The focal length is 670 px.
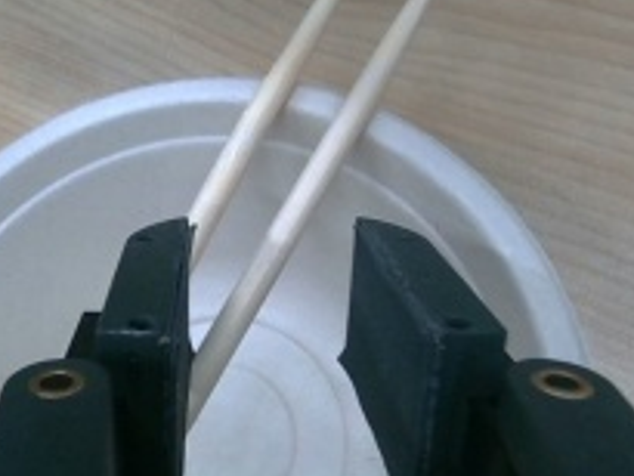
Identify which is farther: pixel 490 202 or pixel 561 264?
pixel 561 264

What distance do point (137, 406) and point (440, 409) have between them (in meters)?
0.032

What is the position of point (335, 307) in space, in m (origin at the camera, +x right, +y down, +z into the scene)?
(0.004, 0.016, 0.159)

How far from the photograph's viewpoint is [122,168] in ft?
0.466

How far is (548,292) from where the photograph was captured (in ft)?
0.374

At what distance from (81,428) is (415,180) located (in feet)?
0.272

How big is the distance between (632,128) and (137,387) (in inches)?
5.86

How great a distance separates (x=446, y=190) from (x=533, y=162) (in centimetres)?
6.1

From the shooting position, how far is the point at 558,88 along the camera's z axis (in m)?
0.183

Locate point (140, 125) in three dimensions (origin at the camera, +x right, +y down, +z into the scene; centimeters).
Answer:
(-3.7, -2.4, 13.7)

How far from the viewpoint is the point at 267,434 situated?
0.152 m

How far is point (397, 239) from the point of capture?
0.095 meters

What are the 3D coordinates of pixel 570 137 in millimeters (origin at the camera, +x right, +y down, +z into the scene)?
(62, -25, 177)

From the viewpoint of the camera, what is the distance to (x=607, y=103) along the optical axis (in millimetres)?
180

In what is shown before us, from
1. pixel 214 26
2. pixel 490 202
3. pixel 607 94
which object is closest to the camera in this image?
pixel 490 202

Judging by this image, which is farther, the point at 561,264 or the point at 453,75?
the point at 453,75

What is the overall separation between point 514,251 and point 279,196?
0.154ft

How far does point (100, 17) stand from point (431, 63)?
0.105 meters

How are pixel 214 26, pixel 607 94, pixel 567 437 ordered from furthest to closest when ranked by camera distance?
pixel 214 26
pixel 607 94
pixel 567 437

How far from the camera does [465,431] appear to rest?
0.246ft

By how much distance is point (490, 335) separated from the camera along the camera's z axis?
74mm

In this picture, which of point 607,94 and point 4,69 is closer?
point 607,94

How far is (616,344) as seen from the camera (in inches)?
6.15
